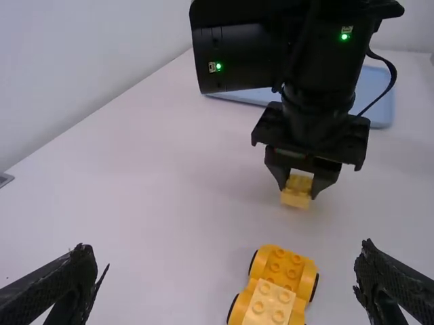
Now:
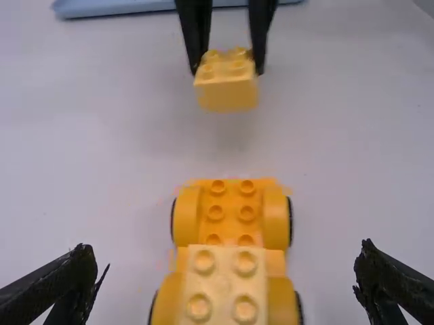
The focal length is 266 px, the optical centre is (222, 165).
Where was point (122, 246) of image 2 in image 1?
[217, 265]
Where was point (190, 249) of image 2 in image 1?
[260, 280]
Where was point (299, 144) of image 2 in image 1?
[338, 242]
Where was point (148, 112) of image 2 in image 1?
[248, 186]
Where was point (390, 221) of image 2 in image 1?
hidden
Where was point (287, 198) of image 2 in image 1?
[317, 274]
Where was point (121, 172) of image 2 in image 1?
[224, 221]
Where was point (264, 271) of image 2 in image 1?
[292, 305]
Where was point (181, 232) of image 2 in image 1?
[255, 270]
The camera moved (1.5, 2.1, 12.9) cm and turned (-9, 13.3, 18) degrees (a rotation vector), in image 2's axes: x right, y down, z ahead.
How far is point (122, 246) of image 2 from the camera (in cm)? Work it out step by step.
Match in image 1: (217, 265)
Lens distortion: small
Without the rotation = (217, 265) rotated by (9, -13.3, -18) degrees = (181, 228)
Shift in x = 181 − 122 = 59 px
Pixels from centre = 181 − 222 = -41 px
Depth = (focal length × move right − pixels from centre × move ahead) ÷ shift = (266 × 1.5 − (-41) × 12.9) ÷ 59 = (399 − (-528.9)) ÷ 59 = 927.9 ÷ 59 = 15.7 cm
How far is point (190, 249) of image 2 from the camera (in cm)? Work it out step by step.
Match in image 1: (260, 280)
Lens distortion: small
Without the rotation = (260, 280) rotated by (9, -13.3, -18) degrees = (224, 225)
Shift in x = 224 − 190 = 34 px
Pixels from centre = 224 − 222 = 2 px
Depth = (focal length × move right − pixels from centre × move ahead) ÷ shift = (266 × 1.5 − 2 × 12.9) ÷ 34 = (399 − 25.8) ÷ 34 = 373.2 ÷ 34 = 11.0 cm
